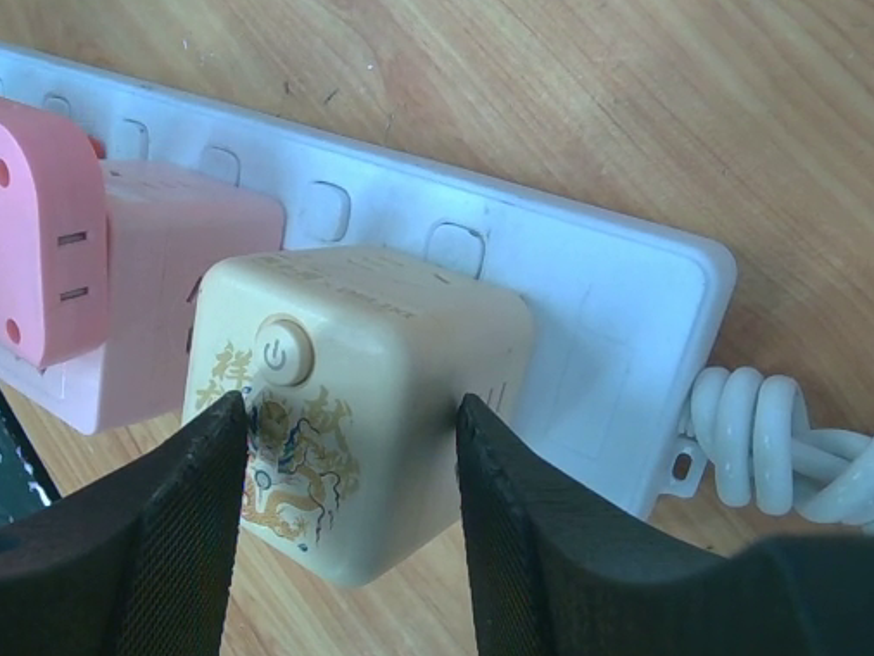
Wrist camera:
If you were moving the pink adapter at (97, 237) instead, would you move it left or right, as the camera sees it, to put it dead centre?
Right
Tap the white power strip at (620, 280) on its side nearest the pink adapter. Does it scoot left or right as the camera sees it?
Right
Which side edge of the image is the white power strip close to, left or right?
Right
